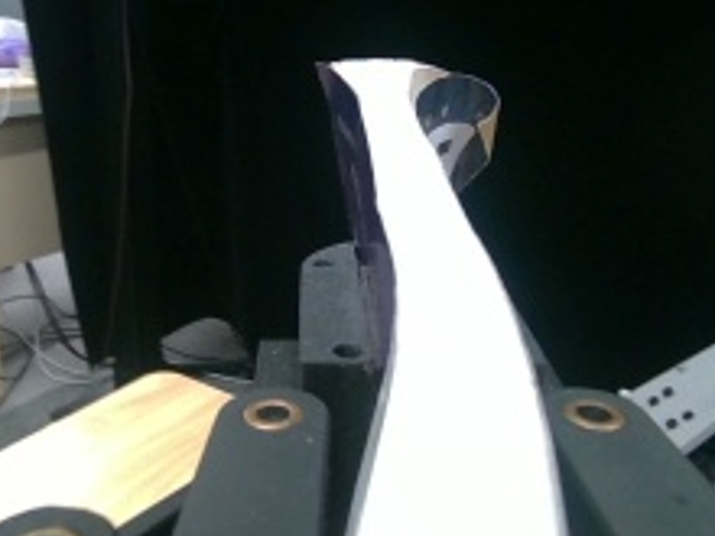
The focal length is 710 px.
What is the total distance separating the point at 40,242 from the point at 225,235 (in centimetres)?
45.8

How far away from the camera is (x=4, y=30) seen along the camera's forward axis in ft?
6.560

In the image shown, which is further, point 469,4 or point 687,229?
point 469,4

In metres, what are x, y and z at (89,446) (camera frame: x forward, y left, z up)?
(0.539, 0.210, -0.140)

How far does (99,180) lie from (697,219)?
3.657ft

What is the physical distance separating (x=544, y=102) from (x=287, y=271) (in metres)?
0.725

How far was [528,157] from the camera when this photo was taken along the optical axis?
113.0 cm

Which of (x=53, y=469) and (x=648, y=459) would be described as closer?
(x=648, y=459)

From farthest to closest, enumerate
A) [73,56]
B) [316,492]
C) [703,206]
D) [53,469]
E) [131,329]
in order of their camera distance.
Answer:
[131,329], [73,56], [703,206], [53,469], [316,492]

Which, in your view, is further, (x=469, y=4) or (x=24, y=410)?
(x=24, y=410)

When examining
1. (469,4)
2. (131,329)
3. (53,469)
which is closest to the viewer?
(53,469)

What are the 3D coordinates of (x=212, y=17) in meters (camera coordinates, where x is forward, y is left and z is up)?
(1.476, 0.309, 0.531)

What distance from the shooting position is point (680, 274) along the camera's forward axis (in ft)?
3.449

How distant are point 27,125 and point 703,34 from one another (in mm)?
1365

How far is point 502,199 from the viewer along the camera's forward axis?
3.855 feet

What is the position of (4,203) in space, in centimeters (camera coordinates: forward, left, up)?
(157.9, 81.5, 15.0)

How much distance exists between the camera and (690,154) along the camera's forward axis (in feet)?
3.275

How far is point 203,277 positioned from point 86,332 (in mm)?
301

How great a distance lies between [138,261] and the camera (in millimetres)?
1523

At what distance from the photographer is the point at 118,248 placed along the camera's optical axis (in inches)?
58.69

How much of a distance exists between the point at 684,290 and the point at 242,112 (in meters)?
0.939

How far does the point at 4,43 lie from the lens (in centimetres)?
196.9

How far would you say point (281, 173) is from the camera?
1.514 meters
